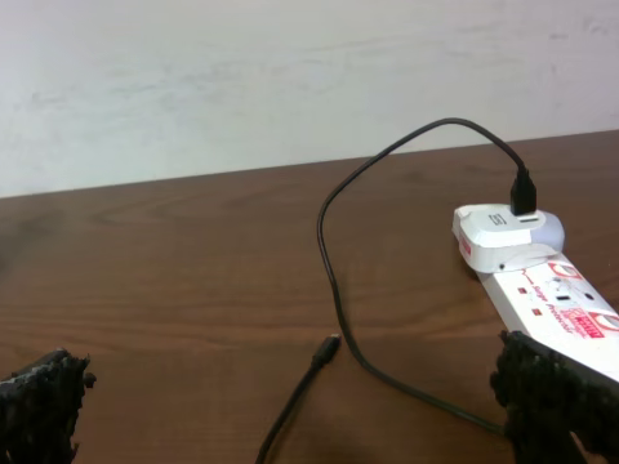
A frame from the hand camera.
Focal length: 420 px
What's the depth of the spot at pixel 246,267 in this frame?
415 millimeters.
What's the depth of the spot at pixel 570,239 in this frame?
396 millimeters.
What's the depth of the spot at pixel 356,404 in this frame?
275 millimeters.
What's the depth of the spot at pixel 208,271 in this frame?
416 millimeters.
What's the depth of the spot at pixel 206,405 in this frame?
284 millimeters.
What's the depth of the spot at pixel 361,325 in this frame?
334 millimeters.
